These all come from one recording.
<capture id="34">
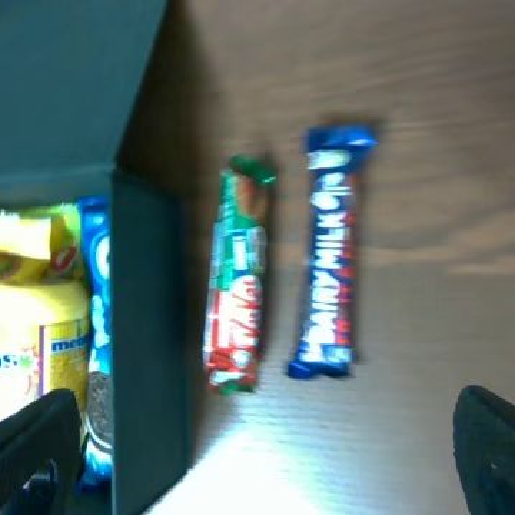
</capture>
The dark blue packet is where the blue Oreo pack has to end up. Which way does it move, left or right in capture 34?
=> right
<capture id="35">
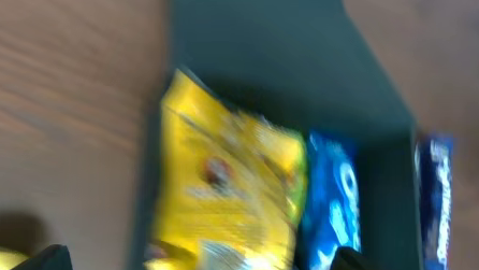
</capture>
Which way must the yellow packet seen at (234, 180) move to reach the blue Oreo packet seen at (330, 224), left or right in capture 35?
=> right
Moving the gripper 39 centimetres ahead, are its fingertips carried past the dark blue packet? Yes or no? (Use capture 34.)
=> yes
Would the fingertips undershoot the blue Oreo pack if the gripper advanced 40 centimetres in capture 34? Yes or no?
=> no
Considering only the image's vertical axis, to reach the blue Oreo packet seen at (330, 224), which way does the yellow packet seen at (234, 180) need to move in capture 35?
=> down
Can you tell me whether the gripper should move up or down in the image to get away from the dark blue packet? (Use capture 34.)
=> down
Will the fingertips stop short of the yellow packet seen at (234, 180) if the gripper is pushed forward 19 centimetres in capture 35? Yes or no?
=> no
